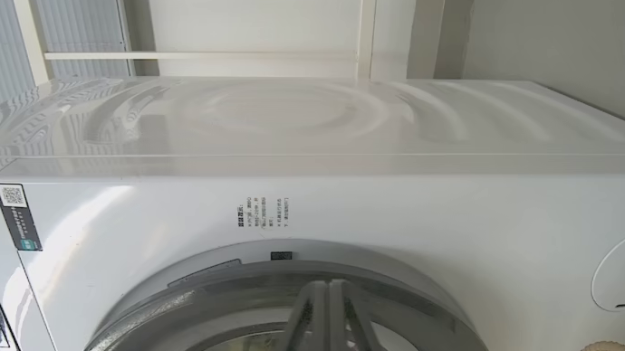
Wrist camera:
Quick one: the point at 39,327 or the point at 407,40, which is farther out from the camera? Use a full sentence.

As for the point at 407,40 and the point at 39,327, the farther away is the point at 407,40.

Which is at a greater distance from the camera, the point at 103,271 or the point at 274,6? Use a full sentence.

In this photo, of the point at 103,271 and the point at 274,6, the more distant one is the point at 274,6.

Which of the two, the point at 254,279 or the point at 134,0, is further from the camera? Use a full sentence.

Ranking the point at 254,279 and the point at 134,0 by depth, the farther comes out as the point at 134,0.

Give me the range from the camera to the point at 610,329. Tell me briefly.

The point at 610,329 is at a depth of 46.3 cm.

